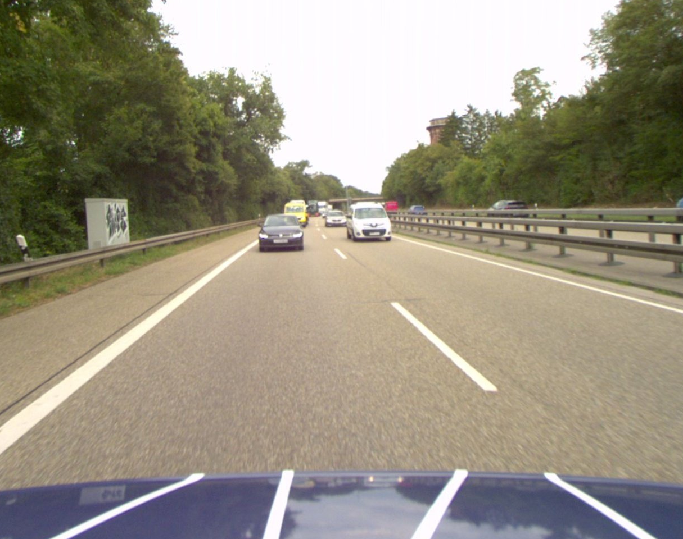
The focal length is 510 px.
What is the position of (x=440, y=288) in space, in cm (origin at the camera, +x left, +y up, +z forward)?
(-190, -35, 1058)

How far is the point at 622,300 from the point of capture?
9330 mm

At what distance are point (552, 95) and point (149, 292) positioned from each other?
222 feet

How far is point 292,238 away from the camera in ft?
62.8

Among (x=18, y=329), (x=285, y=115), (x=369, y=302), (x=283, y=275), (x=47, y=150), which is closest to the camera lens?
(x=18, y=329)

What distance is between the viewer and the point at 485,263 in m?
14.7

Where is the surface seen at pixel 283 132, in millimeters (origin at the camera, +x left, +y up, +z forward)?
(6973, 15735, 57187)

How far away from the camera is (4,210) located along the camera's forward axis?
1125 cm

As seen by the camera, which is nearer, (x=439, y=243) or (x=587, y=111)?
(x=439, y=243)

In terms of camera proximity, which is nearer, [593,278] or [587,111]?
[593,278]

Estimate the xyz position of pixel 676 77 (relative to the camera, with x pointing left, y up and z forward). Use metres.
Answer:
(-17.72, 10.40, 28.52)

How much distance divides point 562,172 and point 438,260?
37.3 meters

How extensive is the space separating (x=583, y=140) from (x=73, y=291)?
50.3 metres

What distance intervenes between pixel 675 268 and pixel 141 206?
25809 millimetres

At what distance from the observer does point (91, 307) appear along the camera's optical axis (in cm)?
913

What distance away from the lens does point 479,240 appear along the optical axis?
19.7m

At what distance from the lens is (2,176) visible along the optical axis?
11350 millimetres

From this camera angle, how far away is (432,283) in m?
11.4

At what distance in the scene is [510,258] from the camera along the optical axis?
15472 mm

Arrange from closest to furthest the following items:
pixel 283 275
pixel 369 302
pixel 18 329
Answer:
pixel 18 329, pixel 369 302, pixel 283 275

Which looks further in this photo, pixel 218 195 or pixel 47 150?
pixel 218 195

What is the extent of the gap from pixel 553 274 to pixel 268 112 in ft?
170

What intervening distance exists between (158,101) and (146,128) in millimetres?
1553
